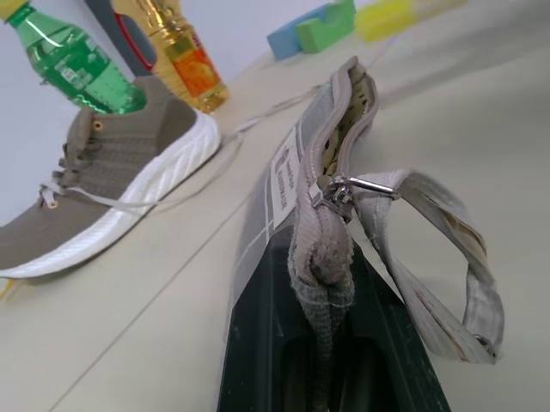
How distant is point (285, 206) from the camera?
0.382ft

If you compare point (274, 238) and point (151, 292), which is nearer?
point (274, 238)

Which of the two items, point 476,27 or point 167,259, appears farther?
point 476,27

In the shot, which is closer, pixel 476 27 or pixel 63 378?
pixel 63 378

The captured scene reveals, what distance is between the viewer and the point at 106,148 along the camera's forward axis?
325 mm

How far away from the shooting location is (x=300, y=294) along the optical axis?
61 millimetres

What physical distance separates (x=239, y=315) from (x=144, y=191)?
0.994 ft

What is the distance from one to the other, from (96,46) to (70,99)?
5.6 cm

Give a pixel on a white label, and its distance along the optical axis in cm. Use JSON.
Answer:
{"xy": [284, 176], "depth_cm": 13.5}

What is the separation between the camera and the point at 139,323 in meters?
0.214

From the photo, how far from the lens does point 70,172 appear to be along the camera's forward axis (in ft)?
1.039

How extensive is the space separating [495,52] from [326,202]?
0.951 feet

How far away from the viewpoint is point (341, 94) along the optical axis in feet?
0.399

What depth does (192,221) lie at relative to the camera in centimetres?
29.0

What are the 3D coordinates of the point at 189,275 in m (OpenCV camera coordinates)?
(-0.058, 0.046, 0.229)

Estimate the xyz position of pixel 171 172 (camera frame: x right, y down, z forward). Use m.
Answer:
(-0.108, -0.037, 0.355)

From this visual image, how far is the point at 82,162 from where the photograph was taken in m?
0.317

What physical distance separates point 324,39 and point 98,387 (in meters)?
0.566
